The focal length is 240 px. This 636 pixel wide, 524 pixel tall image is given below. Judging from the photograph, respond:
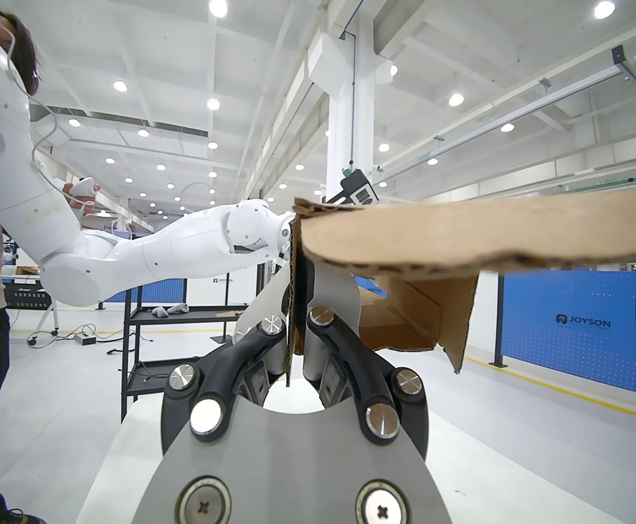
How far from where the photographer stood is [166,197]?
522.1 cm

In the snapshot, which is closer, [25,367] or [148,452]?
[148,452]

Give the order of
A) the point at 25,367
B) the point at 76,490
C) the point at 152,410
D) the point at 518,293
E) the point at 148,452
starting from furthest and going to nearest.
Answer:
the point at 518,293
the point at 25,367
the point at 76,490
the point at 152,410
the point at 148,452

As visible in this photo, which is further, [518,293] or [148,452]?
[518,293]

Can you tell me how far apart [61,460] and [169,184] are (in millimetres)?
5144

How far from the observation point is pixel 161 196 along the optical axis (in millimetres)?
5196

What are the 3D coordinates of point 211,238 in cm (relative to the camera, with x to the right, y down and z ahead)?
(-13.8, -3.6, 38.8)

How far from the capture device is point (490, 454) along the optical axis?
356 millimetres

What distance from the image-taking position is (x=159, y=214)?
520.6 centimetres

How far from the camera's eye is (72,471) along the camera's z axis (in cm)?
100.0

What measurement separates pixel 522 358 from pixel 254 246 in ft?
10.436

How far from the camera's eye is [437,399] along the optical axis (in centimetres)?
177.7

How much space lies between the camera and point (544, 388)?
72.86 inches

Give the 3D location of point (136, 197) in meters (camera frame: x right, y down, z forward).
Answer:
(-3.383, -1.367, 5.092)

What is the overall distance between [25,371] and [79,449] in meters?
1.264

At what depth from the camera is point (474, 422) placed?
4.920 feet

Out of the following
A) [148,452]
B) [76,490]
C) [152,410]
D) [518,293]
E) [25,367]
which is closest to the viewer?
[148,452]

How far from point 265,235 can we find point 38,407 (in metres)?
2.074

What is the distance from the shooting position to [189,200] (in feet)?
17.452

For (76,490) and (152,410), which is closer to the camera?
(152,410)

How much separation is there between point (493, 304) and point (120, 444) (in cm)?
332.7

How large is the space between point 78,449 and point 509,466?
5.681ft

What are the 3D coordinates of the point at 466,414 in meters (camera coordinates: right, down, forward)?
(1.219, 1.085, 1.584)
